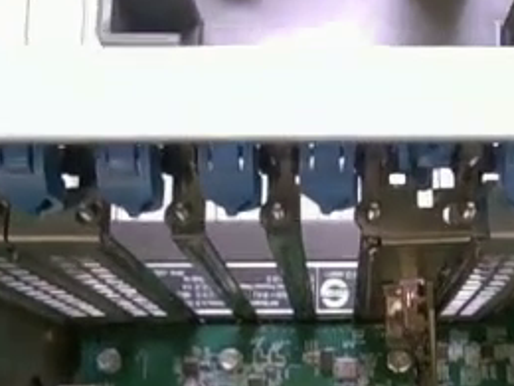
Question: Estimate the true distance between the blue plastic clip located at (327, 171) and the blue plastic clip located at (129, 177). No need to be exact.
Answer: 40mm

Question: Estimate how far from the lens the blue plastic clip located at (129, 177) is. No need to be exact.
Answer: 156mm

